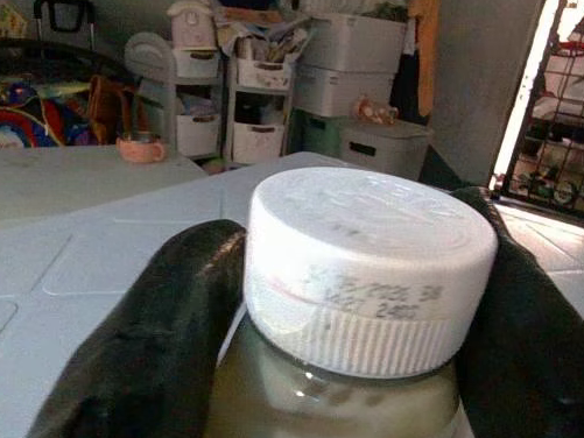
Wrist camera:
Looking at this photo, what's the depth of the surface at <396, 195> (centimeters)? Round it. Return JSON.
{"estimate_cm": 9}
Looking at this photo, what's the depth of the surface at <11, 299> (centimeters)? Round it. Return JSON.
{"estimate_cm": 26}
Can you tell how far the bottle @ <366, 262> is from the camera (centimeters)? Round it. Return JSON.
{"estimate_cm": 6}
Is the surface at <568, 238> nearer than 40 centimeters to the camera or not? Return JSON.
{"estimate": false}
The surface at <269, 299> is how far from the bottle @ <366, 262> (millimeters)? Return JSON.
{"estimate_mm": 17}
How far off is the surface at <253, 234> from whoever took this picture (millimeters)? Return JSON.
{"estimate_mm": 74}
